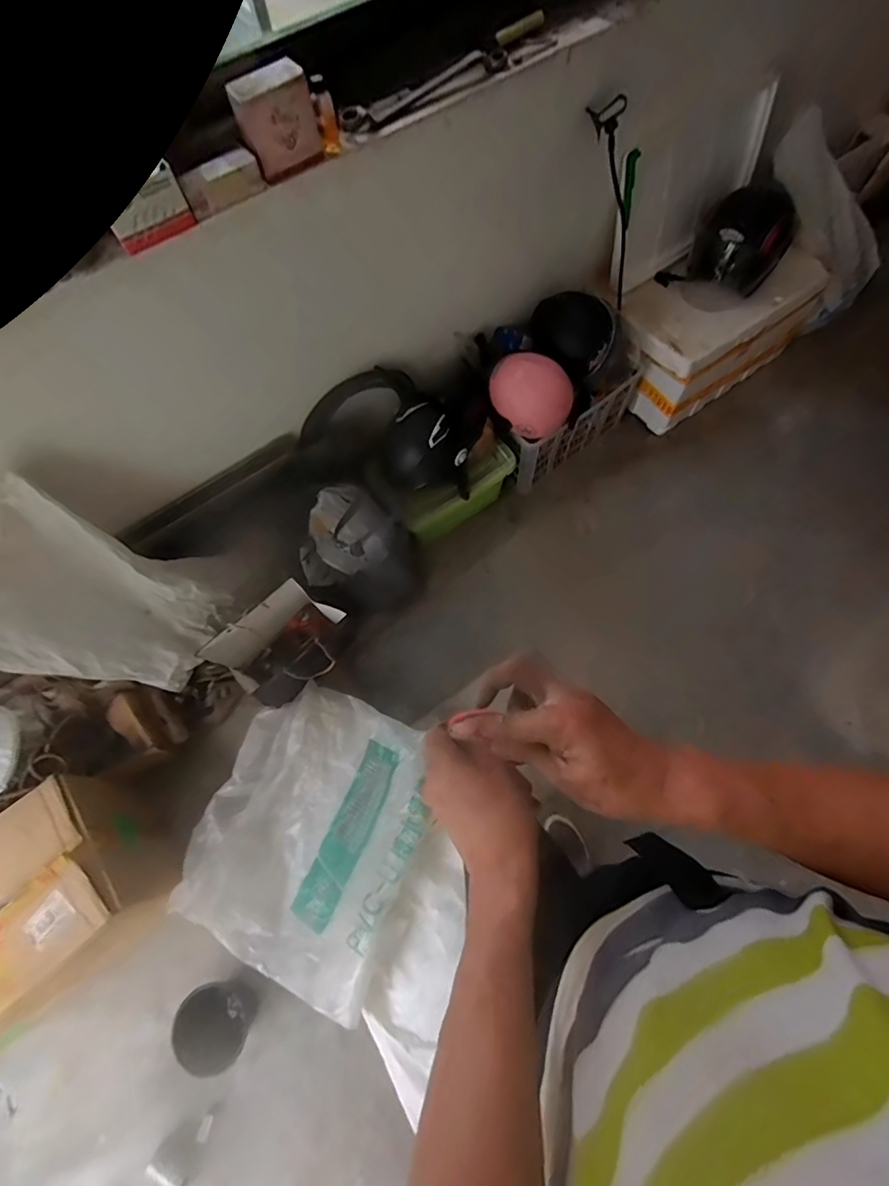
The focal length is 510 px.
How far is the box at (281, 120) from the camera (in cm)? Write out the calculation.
Edge pixels: (257, 69), (302, 169)
True span ~ 18.0 cm
Apparent span = sqrt((302 - 257)**2 + (169 - 69)**2) = 110 px
Distance = focal length * true span / apparent span = 510 * 18.0 / 110 = 83.5 cm
